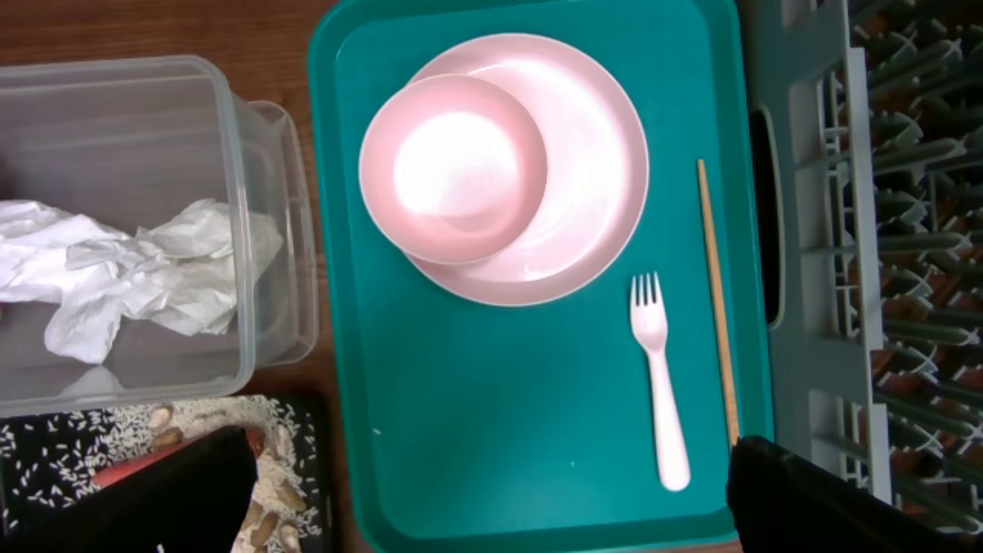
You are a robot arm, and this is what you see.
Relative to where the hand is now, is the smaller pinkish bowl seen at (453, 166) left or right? left
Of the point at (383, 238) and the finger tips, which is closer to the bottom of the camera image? The finger tips.
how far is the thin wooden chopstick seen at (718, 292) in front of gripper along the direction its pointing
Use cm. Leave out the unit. 24.5
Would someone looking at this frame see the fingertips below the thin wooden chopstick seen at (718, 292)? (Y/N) Y.
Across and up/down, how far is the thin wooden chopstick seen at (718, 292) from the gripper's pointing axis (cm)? right: 16.1, then down: 9.4
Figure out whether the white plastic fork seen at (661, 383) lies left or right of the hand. right
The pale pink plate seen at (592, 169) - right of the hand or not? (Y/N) Y.
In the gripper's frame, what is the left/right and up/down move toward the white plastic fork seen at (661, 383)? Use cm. right: 11.9, then down: 15.0
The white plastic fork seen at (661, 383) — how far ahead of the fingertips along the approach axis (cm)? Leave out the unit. 21.4
